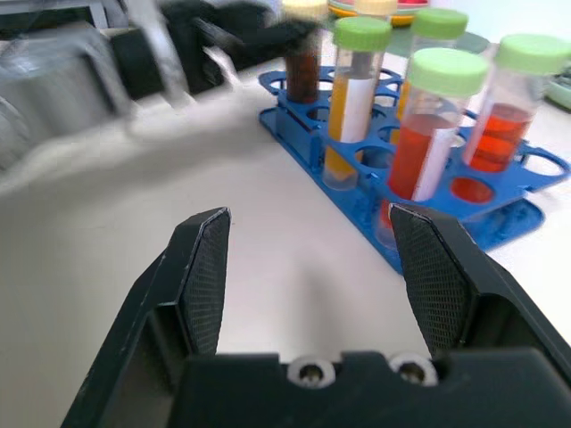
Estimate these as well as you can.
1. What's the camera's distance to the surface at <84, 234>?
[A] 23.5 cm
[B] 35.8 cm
A
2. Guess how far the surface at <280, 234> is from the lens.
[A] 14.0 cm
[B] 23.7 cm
B
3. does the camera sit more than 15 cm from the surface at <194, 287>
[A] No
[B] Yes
A
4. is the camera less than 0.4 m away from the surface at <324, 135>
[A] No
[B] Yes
B
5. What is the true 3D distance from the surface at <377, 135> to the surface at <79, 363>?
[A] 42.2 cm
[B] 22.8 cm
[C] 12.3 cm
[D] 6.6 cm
B
